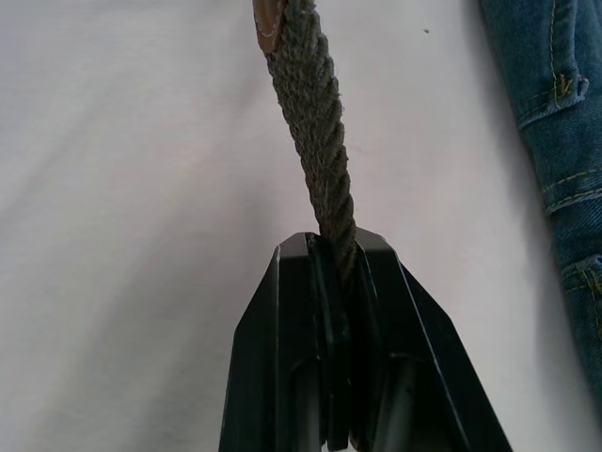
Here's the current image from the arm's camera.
the point at <584, 285> distance from viewpoint ... 144 mm
depth reading for the point at <587, 131> ... 163 mm
distance from the point at <63, 411> to the point at <457, 99> ... 203 mm
sensor-to-point at <26, 293> distance ... 128 mm
the point at <497, 56> camera distance ... 198 mm
closer: the point at <63, 411> or the point at <141, 196> ... the point at <63, 411>
depth at the point at <457, 99> ... 182 mm
